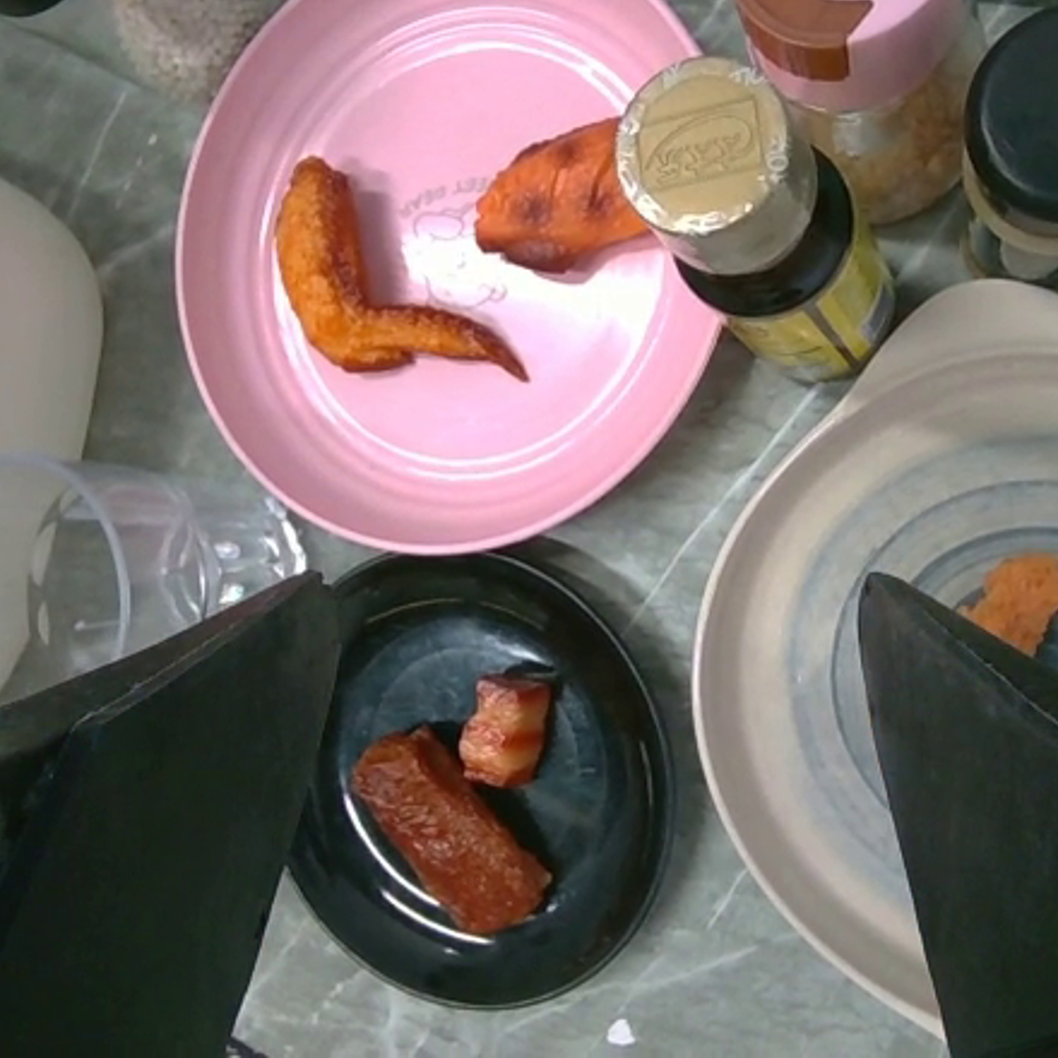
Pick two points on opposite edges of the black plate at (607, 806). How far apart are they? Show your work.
Real size ≈ 14.7 cm
Edge pixels: (454, 1004), (528, 566)
Apparent size = √((528 − 454)² + (1004 − 566)²) = 444 px
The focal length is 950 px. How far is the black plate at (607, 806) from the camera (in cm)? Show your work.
Distance from the camera = focal length × real size / apparent size = 950 × 14.7 / 444 = 31.5 cm
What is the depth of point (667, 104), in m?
0.14
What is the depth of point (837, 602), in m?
0.28
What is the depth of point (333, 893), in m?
0.32
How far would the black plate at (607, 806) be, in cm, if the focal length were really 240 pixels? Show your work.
Distance from the camera = focal length × real size / apparent size = 240 × 14.7 / 444 = 7.9 cm
